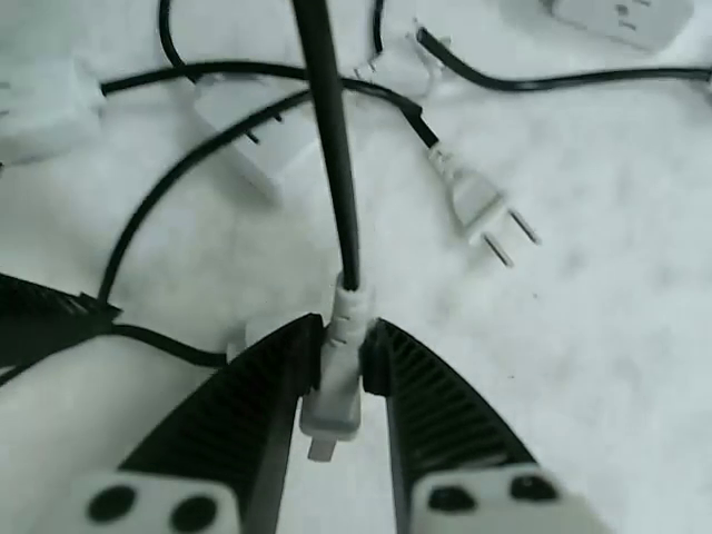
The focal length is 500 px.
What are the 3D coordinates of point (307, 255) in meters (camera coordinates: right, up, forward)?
(-0.017, 0.002, 0.200)

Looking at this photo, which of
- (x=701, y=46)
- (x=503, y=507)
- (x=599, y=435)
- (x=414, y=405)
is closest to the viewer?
(x=503, y=507)

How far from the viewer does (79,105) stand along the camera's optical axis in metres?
0.211

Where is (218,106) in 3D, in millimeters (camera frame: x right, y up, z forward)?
(-50, 59, 195)

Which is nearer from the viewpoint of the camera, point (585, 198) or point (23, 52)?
point (585, 198)

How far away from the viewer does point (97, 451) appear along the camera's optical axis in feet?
0.604

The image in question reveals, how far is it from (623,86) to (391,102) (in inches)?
3.68

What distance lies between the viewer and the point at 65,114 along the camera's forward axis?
208mm

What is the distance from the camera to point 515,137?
0.663 ft

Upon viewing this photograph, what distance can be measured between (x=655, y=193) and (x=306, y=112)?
0.135 meters

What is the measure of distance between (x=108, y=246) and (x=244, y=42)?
0.366 ft

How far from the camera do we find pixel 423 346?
124mm

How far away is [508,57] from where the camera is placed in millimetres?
215

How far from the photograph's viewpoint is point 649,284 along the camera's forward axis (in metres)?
0.183

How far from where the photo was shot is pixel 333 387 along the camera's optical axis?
0.130 metres

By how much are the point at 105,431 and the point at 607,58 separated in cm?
24.5

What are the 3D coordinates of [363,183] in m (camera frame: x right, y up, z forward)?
(0.005, 0.031, 0.203)

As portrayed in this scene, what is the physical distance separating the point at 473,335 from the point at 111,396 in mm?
136

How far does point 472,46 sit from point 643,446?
0.170 meters

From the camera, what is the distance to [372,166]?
0.204m

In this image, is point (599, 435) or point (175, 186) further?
point (175, 186)

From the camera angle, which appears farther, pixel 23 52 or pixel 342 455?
pixel 23 52

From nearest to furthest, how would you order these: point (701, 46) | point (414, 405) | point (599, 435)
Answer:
point (414, 405), point (599, 435), point (701, 46)
